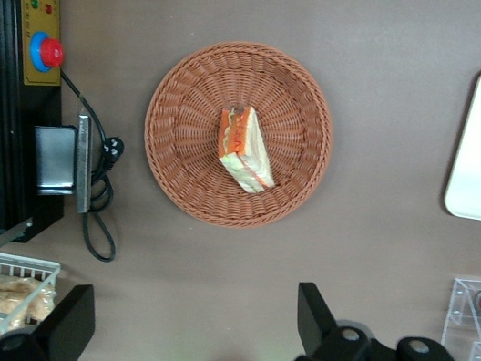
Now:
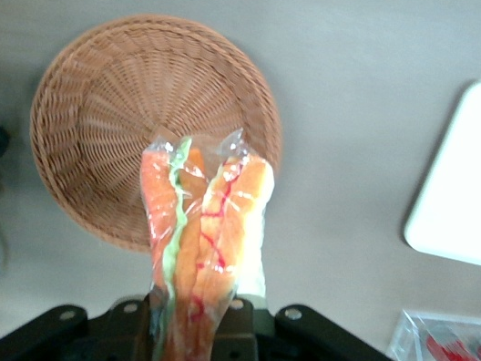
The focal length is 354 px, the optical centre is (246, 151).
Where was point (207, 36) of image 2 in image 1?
[269, 52]
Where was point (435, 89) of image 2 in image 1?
[452, 77]
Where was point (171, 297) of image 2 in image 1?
moved
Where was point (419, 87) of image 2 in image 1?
[438, 77]
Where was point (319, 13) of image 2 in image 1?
[350, 28]
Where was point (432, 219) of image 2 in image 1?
[467, 187]
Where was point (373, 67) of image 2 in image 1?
[398, 65]
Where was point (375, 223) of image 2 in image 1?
[417, 195]
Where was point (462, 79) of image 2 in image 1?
[474, 67]
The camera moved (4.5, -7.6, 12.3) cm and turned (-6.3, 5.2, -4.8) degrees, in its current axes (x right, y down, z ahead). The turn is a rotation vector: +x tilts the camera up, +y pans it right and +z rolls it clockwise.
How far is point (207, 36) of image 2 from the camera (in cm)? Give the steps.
Same point in image 1: (269, 52)
Lens distortion: small
Corrected for the turn = (269, 52) rotated by (6.3, -5.2, 4.8) degrees = (247, 10)
Parallax in x = 247 - 207 = 40 px
Pixels from centre = 247 - 246 = 1 px
Depth = (focal length · move right - pixels from centre · move ahead) / parallax = (354 · 4.5 - 1 · 12.3) / 40 = (1593 - 12.3) / 40 = 1580.7 / 40 = 39.5 cm
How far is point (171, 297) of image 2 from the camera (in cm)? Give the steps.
Same point in image 1: it moved, so can't triangulate
Estimated depth ≈ 12.0 cm
